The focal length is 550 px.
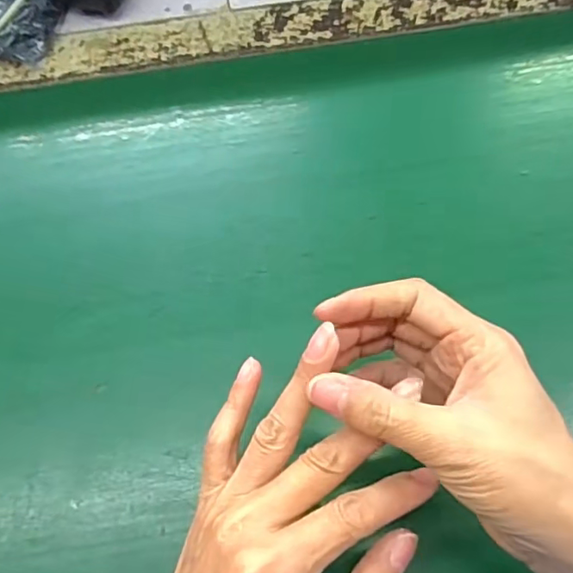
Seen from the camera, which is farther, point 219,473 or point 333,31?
point 333,31

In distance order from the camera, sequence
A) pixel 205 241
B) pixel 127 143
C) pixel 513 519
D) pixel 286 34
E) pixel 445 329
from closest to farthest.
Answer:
pixel 513 519 → pixel 445 329 → pixel 205 241 → pixel 127 143 → pixel 286 34

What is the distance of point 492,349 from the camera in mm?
230

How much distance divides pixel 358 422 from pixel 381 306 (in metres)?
0.053

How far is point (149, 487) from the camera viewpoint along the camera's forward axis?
305 mm

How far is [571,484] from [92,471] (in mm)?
236

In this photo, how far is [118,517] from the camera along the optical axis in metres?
0.297

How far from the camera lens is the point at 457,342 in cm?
23.6

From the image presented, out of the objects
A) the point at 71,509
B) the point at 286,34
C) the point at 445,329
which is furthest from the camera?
the point at 286,34

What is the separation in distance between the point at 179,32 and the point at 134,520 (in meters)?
0.363

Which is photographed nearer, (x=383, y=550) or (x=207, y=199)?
(x=383, y=550)

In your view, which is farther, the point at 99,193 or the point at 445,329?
the point at 99,193

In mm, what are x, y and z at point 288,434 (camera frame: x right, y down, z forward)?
(0, 62, 234)

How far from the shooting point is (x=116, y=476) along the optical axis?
1.000ft

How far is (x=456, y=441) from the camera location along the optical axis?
0.213 m

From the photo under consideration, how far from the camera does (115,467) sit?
1.006 feet

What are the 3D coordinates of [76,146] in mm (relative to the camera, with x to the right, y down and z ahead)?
(-153, -102, 386)

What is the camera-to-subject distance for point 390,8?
447 millimetres

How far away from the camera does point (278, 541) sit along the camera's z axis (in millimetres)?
208

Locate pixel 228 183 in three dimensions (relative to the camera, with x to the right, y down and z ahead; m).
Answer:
(-0.041, -0.072, 0.376)

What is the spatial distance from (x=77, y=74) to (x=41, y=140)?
69 mm

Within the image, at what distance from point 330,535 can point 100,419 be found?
0.163m

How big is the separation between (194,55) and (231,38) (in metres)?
0.034
